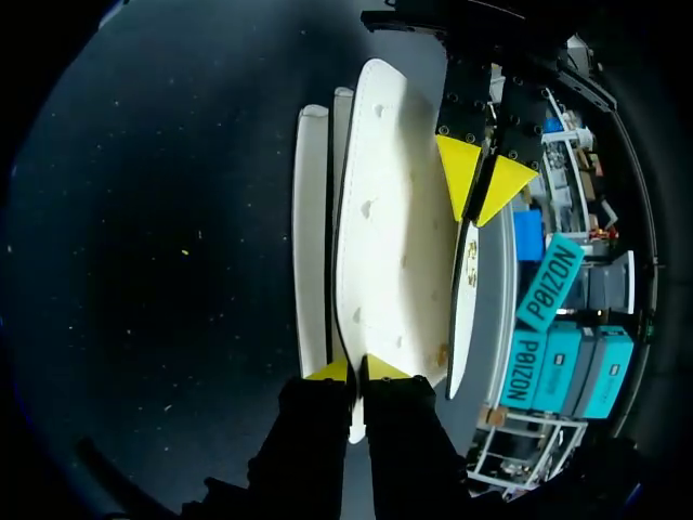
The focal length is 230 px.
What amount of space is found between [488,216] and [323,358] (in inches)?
4.67

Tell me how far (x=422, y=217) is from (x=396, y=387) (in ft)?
0.319

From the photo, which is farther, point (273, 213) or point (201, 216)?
point (273, 213)

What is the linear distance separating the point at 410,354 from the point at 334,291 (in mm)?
82

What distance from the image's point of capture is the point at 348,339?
10.0cm

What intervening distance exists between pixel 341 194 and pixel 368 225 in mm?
20

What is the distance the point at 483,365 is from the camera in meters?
0.382

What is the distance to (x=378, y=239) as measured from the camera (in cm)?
10.8

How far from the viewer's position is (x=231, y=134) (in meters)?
0.091

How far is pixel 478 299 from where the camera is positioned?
32.3 cm

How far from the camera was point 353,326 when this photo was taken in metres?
0.102

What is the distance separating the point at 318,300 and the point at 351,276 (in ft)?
0.125

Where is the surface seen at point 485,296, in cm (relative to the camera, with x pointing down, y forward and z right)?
(4.7, 35.5, 22.2)

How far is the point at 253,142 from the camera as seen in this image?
10.0cm

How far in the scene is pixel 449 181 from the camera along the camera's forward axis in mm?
93

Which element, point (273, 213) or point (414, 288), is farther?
point (414, 288)

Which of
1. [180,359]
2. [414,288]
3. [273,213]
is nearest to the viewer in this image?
[180,359]

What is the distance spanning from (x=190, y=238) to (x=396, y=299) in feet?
0.364

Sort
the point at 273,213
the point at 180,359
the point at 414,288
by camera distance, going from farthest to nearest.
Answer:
the point at 414,288, the point at 273,213, the point at 180,359

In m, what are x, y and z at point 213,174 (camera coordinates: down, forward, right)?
(-0.045, 0.087, -0.069)

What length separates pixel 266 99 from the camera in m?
0.101

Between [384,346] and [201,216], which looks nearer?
[201,216]

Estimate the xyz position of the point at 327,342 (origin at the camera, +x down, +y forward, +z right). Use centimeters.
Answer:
(4.4, 13.1, -1.8)
